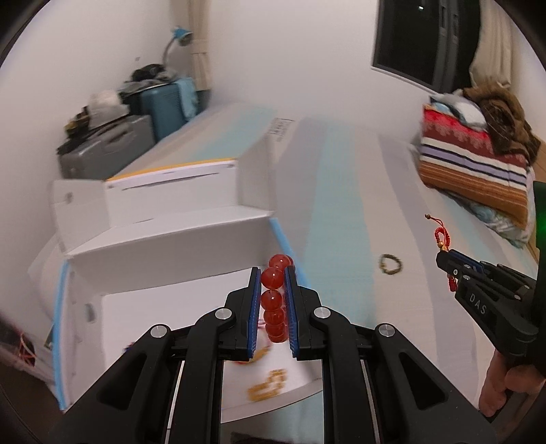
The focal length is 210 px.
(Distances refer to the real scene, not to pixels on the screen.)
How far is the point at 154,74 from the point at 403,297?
1327 millimetres

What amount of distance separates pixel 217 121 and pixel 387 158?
0.856 meters

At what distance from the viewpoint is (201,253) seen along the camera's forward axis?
0.301 meters

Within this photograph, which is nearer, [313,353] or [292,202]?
[313,353]

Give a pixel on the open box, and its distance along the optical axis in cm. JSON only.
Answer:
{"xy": [191, 239], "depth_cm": 27.5}

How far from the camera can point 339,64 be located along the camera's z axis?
2.860ft

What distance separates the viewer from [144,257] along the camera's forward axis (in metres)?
0.264

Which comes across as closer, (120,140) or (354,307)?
(354,307)

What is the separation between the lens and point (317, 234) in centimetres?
45.6

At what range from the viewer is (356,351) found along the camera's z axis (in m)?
0.057

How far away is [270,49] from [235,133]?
60.5 centimetres

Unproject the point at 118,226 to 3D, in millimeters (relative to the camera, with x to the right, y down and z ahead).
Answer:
(-366, 6, 407)

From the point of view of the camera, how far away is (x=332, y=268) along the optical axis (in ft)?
1.263

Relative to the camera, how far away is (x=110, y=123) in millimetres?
620

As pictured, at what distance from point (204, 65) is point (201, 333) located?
52.72 inches

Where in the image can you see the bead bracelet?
(273, 304)

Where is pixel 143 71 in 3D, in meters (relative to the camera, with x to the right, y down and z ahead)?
(-0.648, -0.772, 0.700)

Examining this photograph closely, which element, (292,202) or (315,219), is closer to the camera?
(315,219)

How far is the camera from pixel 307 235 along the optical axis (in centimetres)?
45.1
